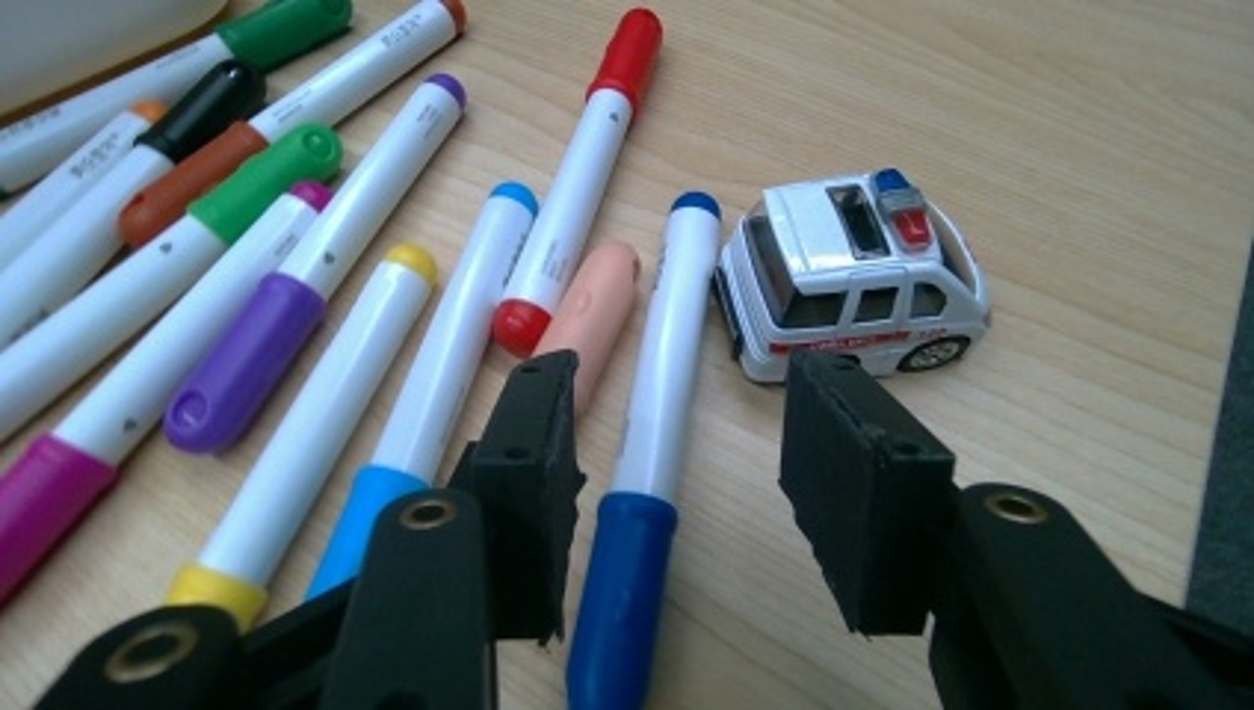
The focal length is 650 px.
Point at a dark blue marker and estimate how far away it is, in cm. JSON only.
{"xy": [652, 445], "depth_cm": 14.1}
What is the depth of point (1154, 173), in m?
0.20
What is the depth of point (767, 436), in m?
0.15
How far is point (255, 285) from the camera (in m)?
0.17
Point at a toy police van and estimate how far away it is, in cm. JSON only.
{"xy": [850, 273], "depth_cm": 13.3}
